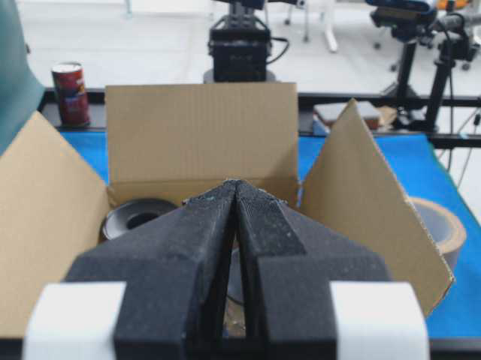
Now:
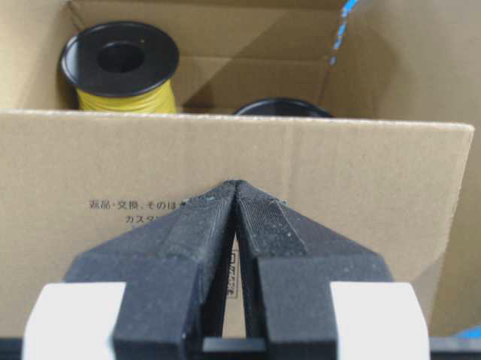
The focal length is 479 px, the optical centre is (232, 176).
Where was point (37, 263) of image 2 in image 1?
hidden
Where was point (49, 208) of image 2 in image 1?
hidden
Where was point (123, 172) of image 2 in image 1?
hidden
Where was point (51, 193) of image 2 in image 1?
hidden
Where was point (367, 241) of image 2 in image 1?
hidden
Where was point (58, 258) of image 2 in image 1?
hidden
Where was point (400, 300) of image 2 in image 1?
on the gripper
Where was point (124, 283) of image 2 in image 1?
on the gripper
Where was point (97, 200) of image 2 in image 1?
hidden
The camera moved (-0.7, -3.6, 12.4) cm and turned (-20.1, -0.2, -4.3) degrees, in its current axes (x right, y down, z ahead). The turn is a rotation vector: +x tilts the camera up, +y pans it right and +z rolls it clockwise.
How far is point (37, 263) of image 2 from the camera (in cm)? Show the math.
In image 1: hidden, so can't triangulate
Depth ≈ 16.1 cm
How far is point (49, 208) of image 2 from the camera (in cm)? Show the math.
In image 1: hidden, so can't triangulate
Depth ≈ 15.8 cm
